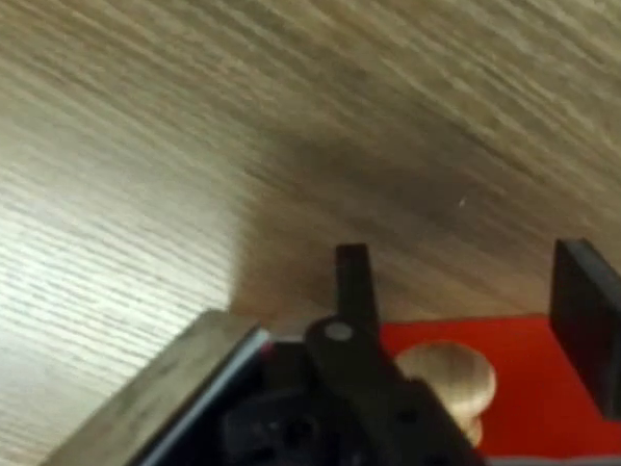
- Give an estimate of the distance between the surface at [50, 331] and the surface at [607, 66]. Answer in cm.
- Roughly 17.1 cm.
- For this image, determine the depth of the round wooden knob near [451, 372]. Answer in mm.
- The depth is 168 mm.
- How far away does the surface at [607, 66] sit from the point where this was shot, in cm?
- 18.5 cm from the camera.
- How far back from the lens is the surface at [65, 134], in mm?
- The surface at [65, 134] sits about 194 mm away.
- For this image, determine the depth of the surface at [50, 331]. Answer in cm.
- The surface at [50, 331] sits about 22.8 cm away.
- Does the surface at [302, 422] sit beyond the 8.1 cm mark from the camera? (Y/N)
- Y
